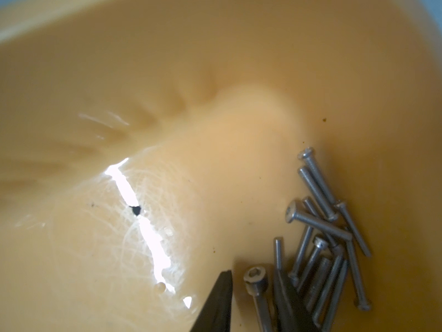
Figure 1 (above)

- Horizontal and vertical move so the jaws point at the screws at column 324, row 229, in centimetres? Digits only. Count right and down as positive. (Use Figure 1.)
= (+4.2, -1.5)
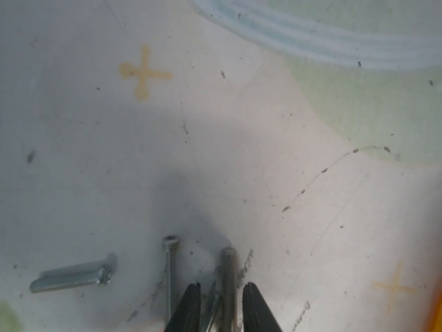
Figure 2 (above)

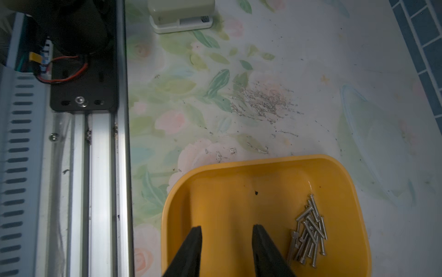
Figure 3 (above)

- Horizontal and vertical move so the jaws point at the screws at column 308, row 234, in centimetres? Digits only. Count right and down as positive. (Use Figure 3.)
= (+13.4, +14.3)
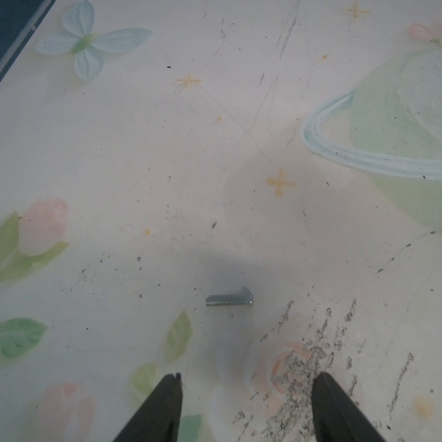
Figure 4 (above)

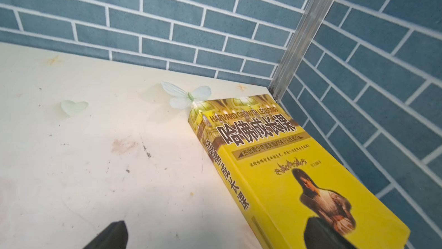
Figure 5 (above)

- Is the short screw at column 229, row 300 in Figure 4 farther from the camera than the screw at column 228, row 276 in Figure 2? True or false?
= True
